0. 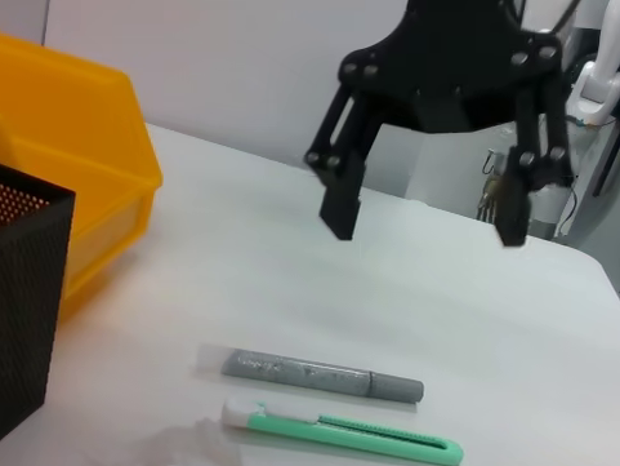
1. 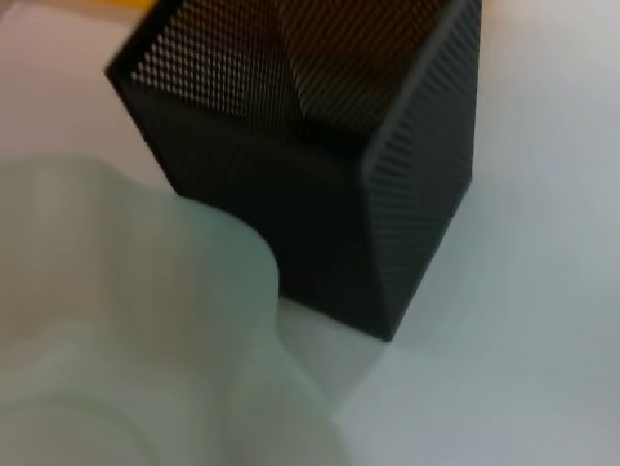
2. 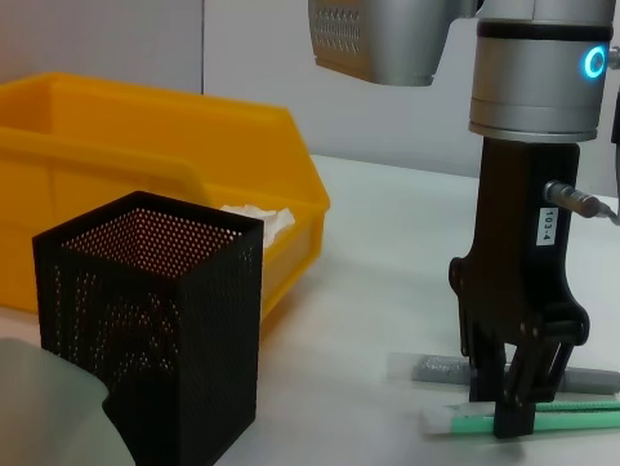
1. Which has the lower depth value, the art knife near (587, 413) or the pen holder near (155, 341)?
The pen holder is nearer the lens.
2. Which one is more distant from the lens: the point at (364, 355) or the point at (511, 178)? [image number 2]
The more distant is the point at (364, 355).
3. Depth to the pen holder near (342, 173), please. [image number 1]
The depth is 17.6 centimetres.
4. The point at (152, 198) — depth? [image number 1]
I'd say 23.9 centimetres.
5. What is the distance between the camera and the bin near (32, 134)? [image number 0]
Looks like 50.5 centimetres.
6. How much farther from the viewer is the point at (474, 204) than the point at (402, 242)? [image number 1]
5.6 centimetres, approximately.
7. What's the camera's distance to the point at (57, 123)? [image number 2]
Estimated at 56.7 centimetres.
